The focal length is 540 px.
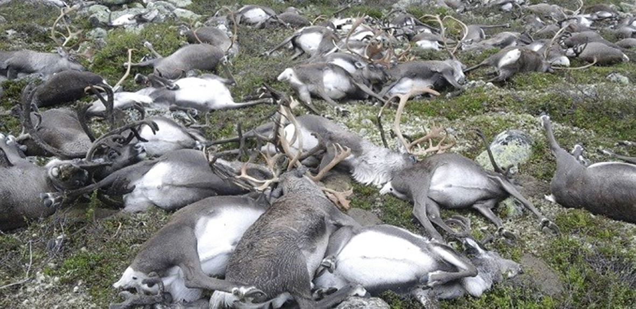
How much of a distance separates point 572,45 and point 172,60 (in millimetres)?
8690

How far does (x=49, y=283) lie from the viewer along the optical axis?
4629 mm

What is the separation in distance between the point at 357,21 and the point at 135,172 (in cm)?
512

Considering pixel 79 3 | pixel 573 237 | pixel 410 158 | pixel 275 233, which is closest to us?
pixel 275 233

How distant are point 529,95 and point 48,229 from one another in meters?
7.17

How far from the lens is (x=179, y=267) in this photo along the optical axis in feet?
13.9

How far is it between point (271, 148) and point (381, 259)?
2.65 m

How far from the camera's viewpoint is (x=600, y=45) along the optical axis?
11719 mm

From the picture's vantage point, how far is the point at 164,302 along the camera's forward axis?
13.7 ft

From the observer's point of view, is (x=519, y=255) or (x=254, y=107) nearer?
(x=519, y=255)

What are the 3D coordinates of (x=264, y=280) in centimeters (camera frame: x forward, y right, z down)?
(403, -40, 93)

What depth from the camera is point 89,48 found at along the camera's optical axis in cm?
994

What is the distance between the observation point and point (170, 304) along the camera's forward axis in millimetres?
4215

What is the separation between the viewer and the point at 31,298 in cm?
450

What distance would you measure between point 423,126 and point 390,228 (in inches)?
129

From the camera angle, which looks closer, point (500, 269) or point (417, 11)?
point (500, 269)

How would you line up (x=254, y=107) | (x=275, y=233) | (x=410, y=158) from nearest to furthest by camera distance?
(x=275, y=233) → (x=410, y=158) → (x=254, y=107)

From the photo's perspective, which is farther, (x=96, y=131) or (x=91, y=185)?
(x=96, y=131)

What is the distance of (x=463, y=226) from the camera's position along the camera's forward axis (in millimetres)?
5391

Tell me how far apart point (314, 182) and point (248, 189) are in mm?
703

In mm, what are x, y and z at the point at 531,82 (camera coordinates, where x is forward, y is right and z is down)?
(9648, 3802, -1274)

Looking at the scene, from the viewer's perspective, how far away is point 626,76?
10125mm

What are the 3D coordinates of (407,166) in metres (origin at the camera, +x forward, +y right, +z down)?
(6.25, 1.03, 0.14)
